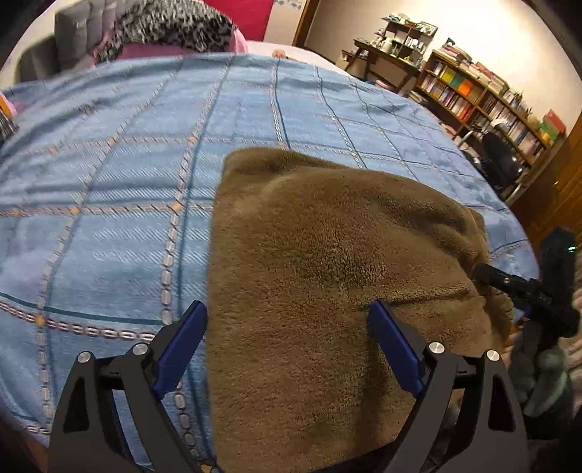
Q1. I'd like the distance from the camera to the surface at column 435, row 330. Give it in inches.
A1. 4.7 inches

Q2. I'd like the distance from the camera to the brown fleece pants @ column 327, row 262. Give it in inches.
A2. 5.2 inches

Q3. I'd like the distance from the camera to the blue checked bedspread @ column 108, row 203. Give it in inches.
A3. 7.4 inches

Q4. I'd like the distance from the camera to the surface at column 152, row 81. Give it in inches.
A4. 14.5 inches

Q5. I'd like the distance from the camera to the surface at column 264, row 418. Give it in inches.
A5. 3.1 inches

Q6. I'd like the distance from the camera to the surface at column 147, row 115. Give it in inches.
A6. 11.7 inches

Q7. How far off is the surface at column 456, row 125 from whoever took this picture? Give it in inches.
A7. 66.1 inches

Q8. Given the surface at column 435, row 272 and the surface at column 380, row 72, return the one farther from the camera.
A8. The surface at column 380, row 72

